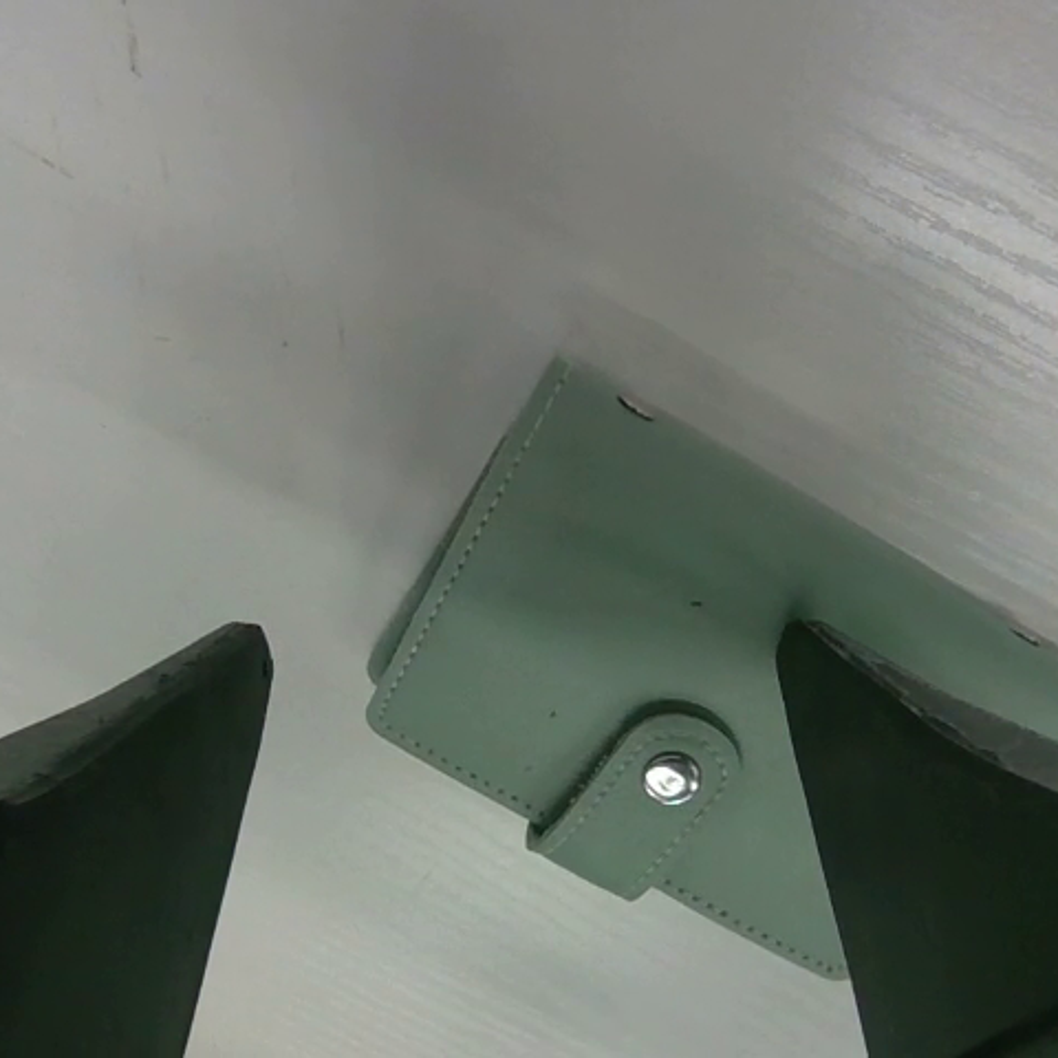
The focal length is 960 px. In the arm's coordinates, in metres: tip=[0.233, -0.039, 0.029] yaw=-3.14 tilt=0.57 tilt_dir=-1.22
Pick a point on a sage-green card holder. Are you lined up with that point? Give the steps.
Sage-green card holder: pixel (638, 596)
Spot straight below the gripper: (540, 599)
Error right in the image ≈ 0.016 m
Error up in the image ≈ 0.002 m
Image right, in the arm's axes = (cos(yaw), sin(yaw)) = (cos(-3.14), sin(-3.14)) = (-1.000, -0.002)
Image up, in the arm's axes = (-sin(yaw), cos(yaw)) = (0.002, -1.000)
Move = error right × image right + error up × image up = 0.016 × (-1.000, -0.002) + 0.002 × (0.002, -1.000) = (-0.016, -0.002) m
Target = tip + move = (0.233, -0.039) + (-0.016, -0.002) = (0.217, -0.041) m
Distance to move = √((-0.016)² + (-0.002)²) = 0.016 m
Lined up (within 0.02 m)? 0.016 < 0.02, so yes
